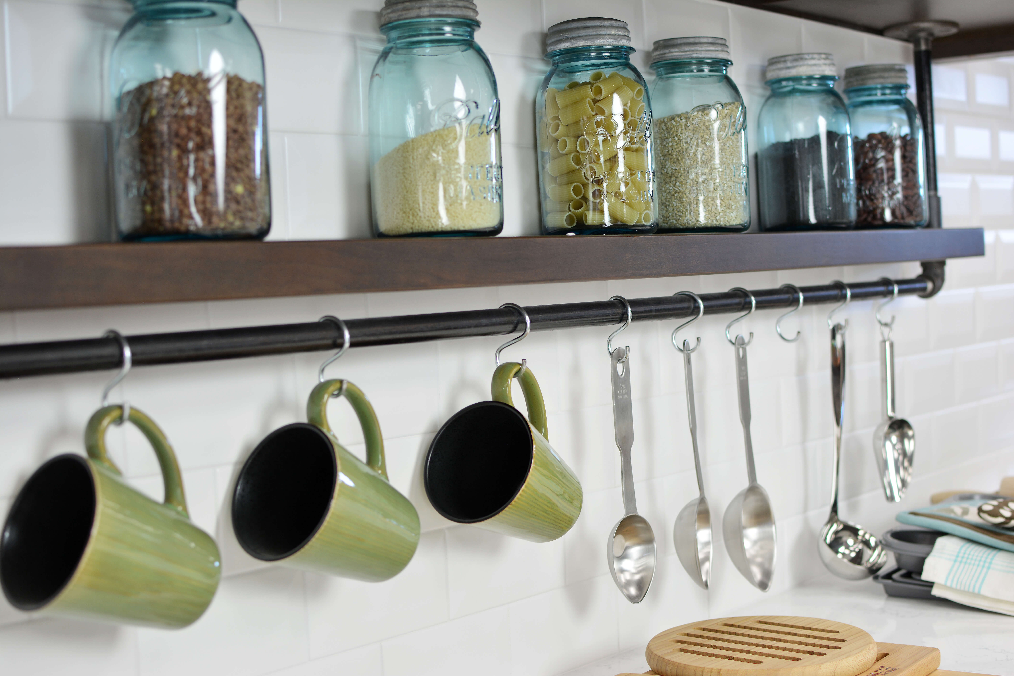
Prompt: In this image, is the measuring spoon bowl at (751, 535) over 2000 millimeters away from the camera?
Response: No.

Prompt: 2000 millimeters: is the mug with black interior at (502, 465) farther than that from the camera?
Response: No.

Prompt: How far is the clear glass mason jar at (594, 134) away from the green ceramic mug at (323, 498)? (in mm) Digits only.
Response: 335

Prompt: How much distance separates the camera from the green ceramic mug at (323, 498)? (in mm) Digits only.
Response: 983

Prompt: Depth check: is point (916, 368) in front of point (503, 444) from the camera's point of view?
Response: No.

Prompt: Find the depth of point (732, 175). (in mm) Digits only.
Response: 1151

Prompt: dist the measuring spoon bowl at (751, 535) to the mug with black interior at (502, 465)? (in mm) Digits only.
Response: 304

Prompt: Find the depth of the clear glass mason jar at (594, 134). (in mm) Digits only.
Response: 1072

